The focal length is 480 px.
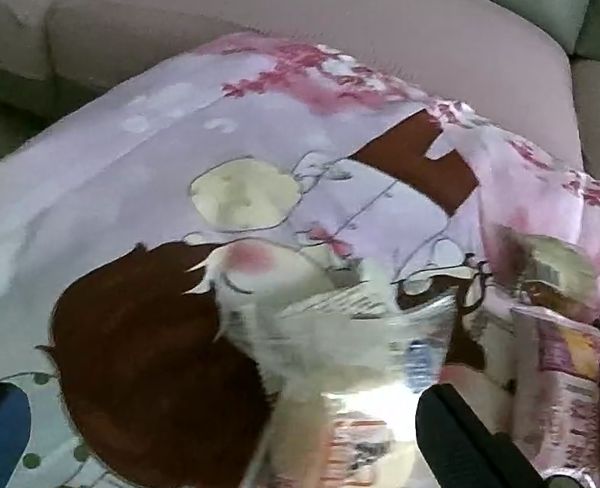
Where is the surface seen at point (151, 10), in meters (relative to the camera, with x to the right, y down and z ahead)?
(-0.187, -0.314, 0.564)

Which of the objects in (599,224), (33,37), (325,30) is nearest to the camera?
(599,224)

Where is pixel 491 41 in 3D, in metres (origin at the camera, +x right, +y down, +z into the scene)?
(0.289, -0.289, 0.616)

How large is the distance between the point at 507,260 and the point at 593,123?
1.439 feet

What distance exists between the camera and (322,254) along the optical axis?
0.256 metres

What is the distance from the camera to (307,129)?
0.337 meters

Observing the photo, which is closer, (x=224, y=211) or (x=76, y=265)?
(x=76, y=265)

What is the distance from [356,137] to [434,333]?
0.202 meters

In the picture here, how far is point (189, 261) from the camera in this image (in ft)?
0.782

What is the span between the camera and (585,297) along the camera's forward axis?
0.845 feet

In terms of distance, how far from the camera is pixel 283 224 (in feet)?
0.869

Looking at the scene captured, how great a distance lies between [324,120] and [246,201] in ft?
0.376

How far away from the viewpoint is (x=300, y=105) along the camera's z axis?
0.359 meters

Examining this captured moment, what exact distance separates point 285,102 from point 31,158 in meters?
0.192

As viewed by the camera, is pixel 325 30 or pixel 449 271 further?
pixel 325 30

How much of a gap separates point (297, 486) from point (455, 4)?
78.6 centimetres

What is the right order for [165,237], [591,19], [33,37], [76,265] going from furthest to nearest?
1. [591,19]
2. [33,37]
3. [165,237]
4. [76,265]

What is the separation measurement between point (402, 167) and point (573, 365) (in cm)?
17.6

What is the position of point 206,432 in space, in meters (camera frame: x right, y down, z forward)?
(-0.037, 0.078, 0.184)

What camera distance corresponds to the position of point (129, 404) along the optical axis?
18.2 centimetres

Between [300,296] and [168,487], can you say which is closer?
[168,487]

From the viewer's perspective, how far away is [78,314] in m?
0.203

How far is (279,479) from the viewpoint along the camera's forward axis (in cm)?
14.9
